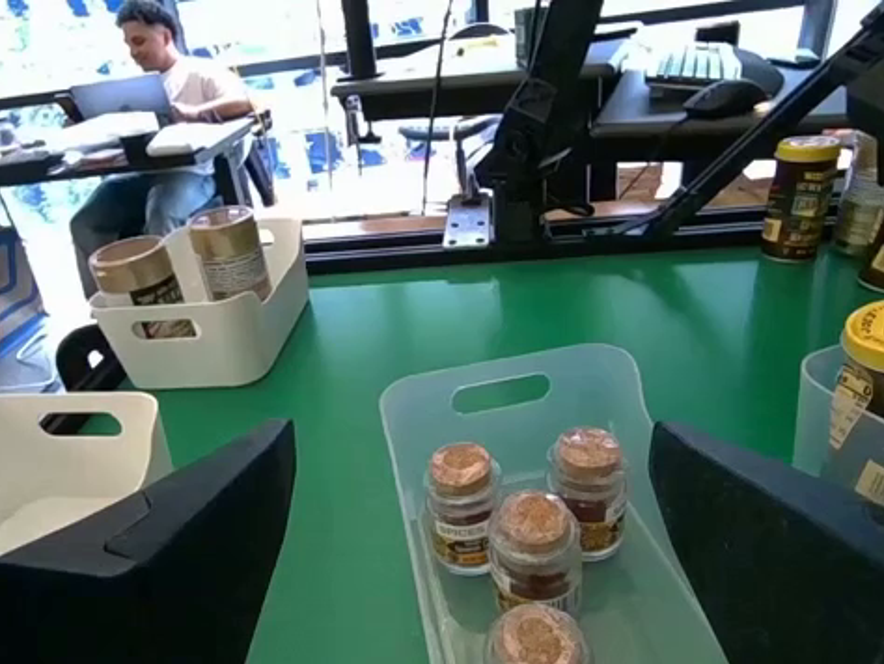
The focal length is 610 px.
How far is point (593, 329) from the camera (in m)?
0.52
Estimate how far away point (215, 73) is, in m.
2.32
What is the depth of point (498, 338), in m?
0.52
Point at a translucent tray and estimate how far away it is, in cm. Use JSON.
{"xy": [646, 627], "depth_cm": 28.0}
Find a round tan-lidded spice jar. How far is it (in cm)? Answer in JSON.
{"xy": [588, 476], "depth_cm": 28.5}
